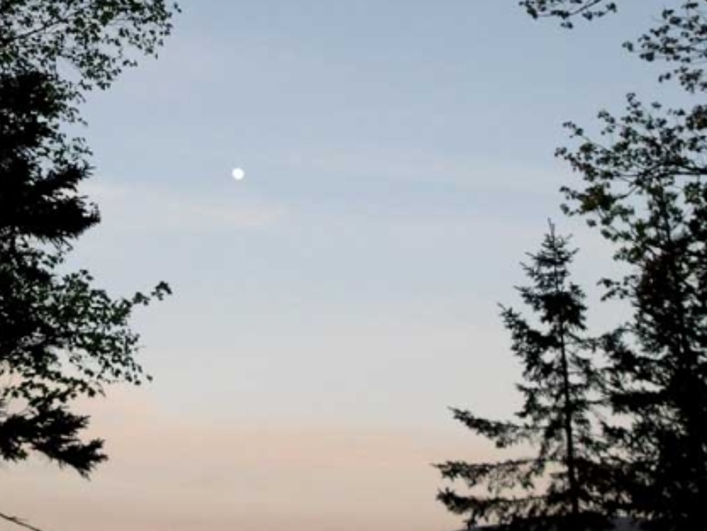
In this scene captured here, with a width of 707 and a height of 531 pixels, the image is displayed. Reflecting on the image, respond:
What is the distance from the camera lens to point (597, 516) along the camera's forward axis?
26.7 m

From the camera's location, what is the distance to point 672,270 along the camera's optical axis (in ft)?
50.7

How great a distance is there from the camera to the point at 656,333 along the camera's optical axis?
2558 centimetres

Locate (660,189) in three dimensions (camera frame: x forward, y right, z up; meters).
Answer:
(15.87, 5.03, 1.27)

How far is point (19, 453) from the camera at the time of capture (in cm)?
1492

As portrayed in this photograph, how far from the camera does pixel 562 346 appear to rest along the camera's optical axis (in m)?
29.1

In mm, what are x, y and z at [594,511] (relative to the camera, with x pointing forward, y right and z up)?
(26839, 6652, -6838)

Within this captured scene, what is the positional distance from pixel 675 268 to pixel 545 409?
13489 mm

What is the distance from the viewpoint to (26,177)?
15193 mm

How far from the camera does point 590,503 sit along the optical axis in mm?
27036

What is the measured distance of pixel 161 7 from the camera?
1928cm

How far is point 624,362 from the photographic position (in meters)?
27.2

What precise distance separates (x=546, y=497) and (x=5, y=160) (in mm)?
18612

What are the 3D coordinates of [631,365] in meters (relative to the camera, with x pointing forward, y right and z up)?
(26.88, 7.70, -2.78)
